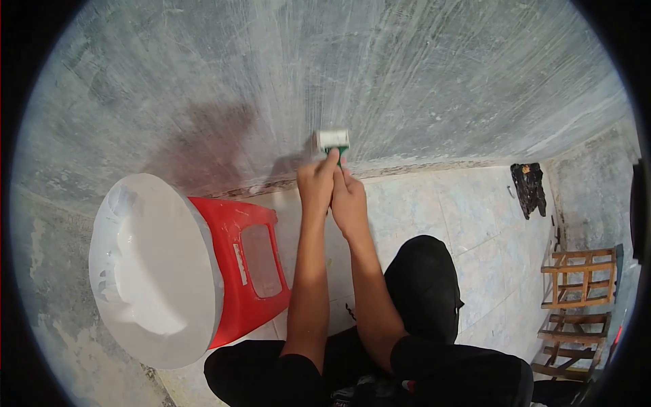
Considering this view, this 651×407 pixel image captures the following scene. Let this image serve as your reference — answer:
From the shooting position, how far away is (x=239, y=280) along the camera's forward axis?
265 mm

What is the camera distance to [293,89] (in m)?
0.28

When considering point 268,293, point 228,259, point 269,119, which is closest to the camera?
point 228,259

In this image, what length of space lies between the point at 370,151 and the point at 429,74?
0.31 m

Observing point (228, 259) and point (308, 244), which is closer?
point (228, 259)

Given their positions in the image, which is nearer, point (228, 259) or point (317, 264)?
point (228, 259)

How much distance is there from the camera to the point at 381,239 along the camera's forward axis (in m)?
0.77

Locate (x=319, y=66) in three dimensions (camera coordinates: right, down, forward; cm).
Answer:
(-1.4, -20.1, 23.9)

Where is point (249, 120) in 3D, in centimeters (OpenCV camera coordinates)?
(-14.0, -15.9, 32.2)

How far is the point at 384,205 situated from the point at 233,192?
55.3cm

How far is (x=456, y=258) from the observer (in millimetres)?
795

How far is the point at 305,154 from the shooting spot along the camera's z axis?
0.51 m

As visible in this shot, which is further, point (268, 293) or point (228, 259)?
point (268, 293)

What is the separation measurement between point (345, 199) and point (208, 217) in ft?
0.70

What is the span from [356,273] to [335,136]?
0.26m

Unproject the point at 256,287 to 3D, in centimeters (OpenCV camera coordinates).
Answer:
(-25.0, 26.1, 65.6)

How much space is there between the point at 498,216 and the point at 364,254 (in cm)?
104.8

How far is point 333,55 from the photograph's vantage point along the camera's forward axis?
22.3 cm

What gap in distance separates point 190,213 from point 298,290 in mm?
239

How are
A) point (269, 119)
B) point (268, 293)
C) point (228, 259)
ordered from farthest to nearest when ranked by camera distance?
1. point (268, 293)
2. point (269, 119)
3. point (228, 259)

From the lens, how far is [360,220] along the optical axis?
34.7 cm

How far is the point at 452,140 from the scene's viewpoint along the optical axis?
21.96 inches

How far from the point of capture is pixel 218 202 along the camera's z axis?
29.9cm
